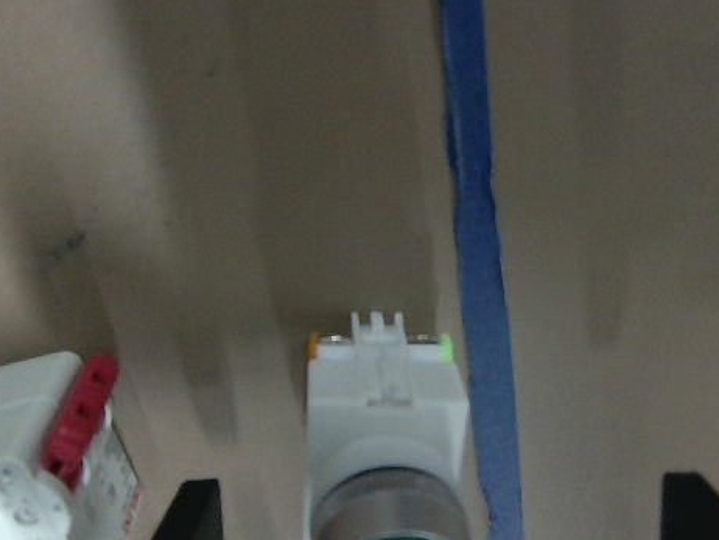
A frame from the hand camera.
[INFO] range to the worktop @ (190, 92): 13.8 centimetres
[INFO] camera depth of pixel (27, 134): 14.0 centimetres
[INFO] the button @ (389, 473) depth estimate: 12.2 centimetres
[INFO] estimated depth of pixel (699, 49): 14.0 centimetres
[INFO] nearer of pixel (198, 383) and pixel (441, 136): pixel (441, 136)
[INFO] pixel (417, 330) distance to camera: 16.5 centimetres
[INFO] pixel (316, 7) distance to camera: 13.3 centimetres
